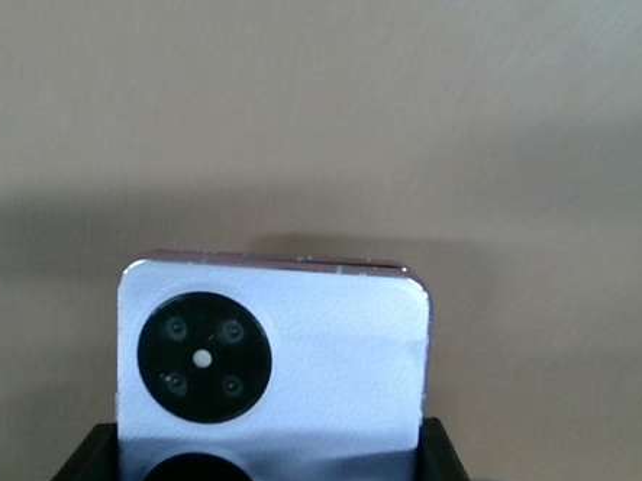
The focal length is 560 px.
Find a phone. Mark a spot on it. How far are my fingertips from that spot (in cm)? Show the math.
Where the fingertips would meet: pixel (268, 436), depth ≈ 16.4 cm
Phone: pixel (274, 374), depth ≈ 12.7 cm
Forward = object depth - fingertip depth = 12.7 - 16.4 = -3.7 cm
Right of the fingertips ≈ 0.4 cm
Down from the fingertips ≈ -2.8 cm
Distance = sqrt(forward^2 + right^2 + down^2) = sqrt((-3.7)^2 + 0.4^2 + (-2.8)^2) = 4.7 cm
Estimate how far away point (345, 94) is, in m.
0.169
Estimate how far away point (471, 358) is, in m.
0.182
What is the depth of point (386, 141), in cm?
17.1
